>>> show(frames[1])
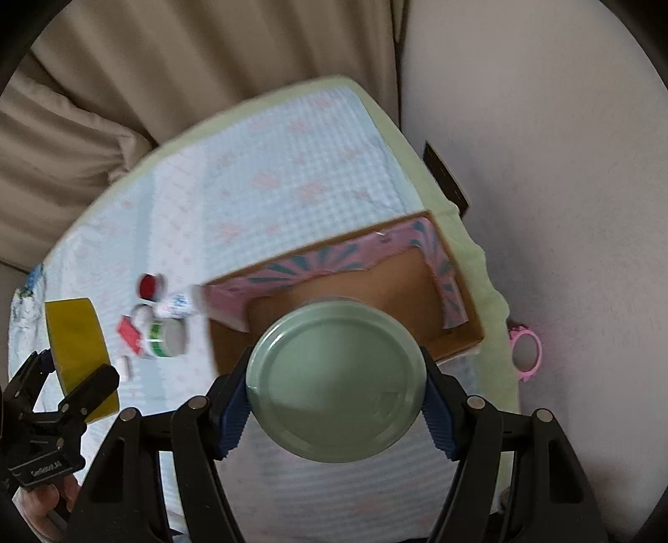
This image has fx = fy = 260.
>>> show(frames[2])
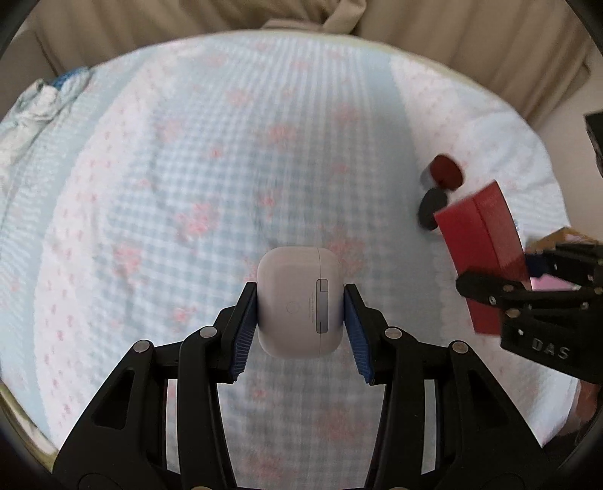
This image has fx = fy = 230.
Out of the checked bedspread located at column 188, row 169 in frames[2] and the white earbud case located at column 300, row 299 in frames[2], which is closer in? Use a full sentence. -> Of the checked bedspread located at column 188, row 169 in frames[2] and the white earbud case located at column 300, row 299 in frames[2], the shallower in depth is the white earbud case.
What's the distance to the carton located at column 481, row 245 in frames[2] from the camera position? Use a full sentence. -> The estimated depth of the carton located at column 481, row 245 in frames[2] from the camera is 11.7 centimeters.
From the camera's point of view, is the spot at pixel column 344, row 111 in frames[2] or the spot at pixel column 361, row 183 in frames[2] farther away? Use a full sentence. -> Between the spot at pixel column 361, row 183 in frames[2] and the spot at pixel column 344, row 111 in frames[2], the more distant from the lens is the spot at pixel column 344, row 111 in frames[2].
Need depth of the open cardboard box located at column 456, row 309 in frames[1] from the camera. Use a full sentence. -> From the lens, the open cardboard box located at column 456, row 309 in frames[1] is about 28.4 centimeters away.
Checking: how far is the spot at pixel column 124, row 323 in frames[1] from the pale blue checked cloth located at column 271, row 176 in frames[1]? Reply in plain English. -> Straight-line distance, the spot at pixel column 124, row 323 in frames[1] to the pale blue checked cloth located at column 271, row 176 in frames[1]: 43.0 centimeters.
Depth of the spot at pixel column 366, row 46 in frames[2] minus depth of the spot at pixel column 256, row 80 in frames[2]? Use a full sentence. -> The spot at pixel column 366, row 46 in frames[2] is more remote from the camera than the spot at pixel column 256, row 80 in frames[2] by 9.5 centimeters.
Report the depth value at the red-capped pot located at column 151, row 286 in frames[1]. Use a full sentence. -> The depth of the red-capped pot located at column 151, row 286 in frames[1] is 41.0 centimeters.
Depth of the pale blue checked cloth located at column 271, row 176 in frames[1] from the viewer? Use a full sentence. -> The distance from the camera to the pale blue checked cloth located at column 271, row 176 in frames[1] comes out to 45.0 centimeters.
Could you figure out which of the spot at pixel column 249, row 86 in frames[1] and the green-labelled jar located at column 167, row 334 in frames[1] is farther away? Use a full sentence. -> Ranking the spot at pixel column 249, row 86 in frames[1] and the green-labelled jar located at column 167, row 334 in frames[1] by depth, the farther comes out as the spot at pixel column 249, row 86 in frames[1].
